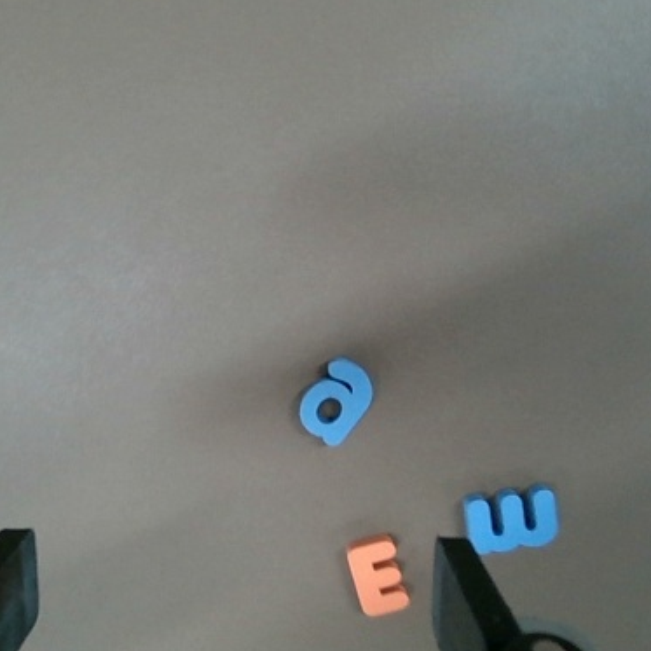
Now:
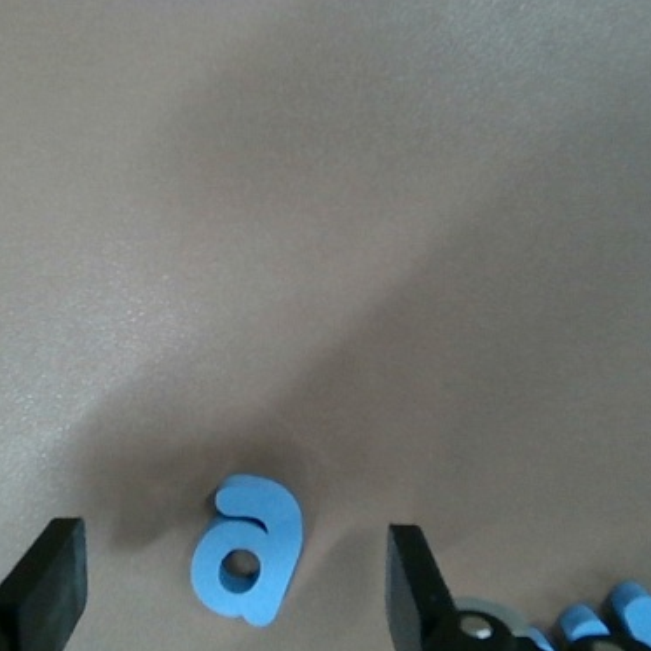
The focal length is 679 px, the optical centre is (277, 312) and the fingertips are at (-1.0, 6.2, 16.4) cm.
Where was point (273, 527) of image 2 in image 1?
[355, 390]
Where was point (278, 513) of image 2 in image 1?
[361, 383]
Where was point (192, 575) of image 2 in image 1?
[301, 408]
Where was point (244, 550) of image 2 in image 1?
[334, 399]
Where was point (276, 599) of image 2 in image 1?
[346, 432]
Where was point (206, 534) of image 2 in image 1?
[315, 386]
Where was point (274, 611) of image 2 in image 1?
[343, 439]
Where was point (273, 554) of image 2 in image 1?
[351, 405]
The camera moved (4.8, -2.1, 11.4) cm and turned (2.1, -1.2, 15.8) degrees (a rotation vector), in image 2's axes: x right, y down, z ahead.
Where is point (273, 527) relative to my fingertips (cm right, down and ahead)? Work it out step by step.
Same point in image 1: (355, 390)
Lens distortion: small
Without the rotation = (355, 390) rotated by (-2.1, 1.2, -15.8) degrees = (392, 389)
Shift in y = 389 - 527 = -138 px
Pixels from centre = 389 - 312 = 77 px
Depth = (focal length × move down - pixels from centre × move ahead) / shift = (679 × (-2.1) - 77 × 11.4) / (-138) = (-1425.9 - 877.8) / (-138) = -2303.7 / (-138) = 16.7 cm
Right of the camera = (x - centre x) × depth / focal length = (273 - 277) × 16.7 / 679 = -0.1 cm
Down from the camera = (y - centre y) × depth / focal length = (527 - 312) × 16.7 / 679 = 5.3 cm
Offset = (right, down, depth) - fingertips = (-0.1, 5.3, 16.7) - (-1.0, 6.2, 16.4) = (0.9, -0.9, 0.3) cm
Would closing now pinch that exact spot? yes
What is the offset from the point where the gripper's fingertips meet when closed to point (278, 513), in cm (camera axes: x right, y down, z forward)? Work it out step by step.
Same point in image 1: (361, 383)
Lens distortion: small
Without the rotation = (361, 383) rotated by (-2.1, 1.2, -15.8) degrees = (395, 380)
Shift in y = 380 - 513 = -133 px
Pixels from centre = 380 - 312 = 68 px
Depth = (focal length × move down - pixels from centre × move ahead) / shift = (679 × (-2.1) - 68 × 11.4) / (-133) = (-1425.9 - 775.2) / (-133) = -2201.1 / (-133) = 16.5 cm
Right of the camera = (x - centre x) × depth / focal length = (278 - 277) × 16.5 / 679 = 0.0 cm
Down from the camera = (y - centre y) × depth / focal length = (513 - 312) × 16.5 / 679 = 4.9 cm
Offset = (right, down, depth) - fingertips = (0.0, 4.9, 16.5) - (-1.0, 6.2, 16.4) = (1.0, -1.3, 0.1) cm
Would closing now pinch that exact spot? maybe
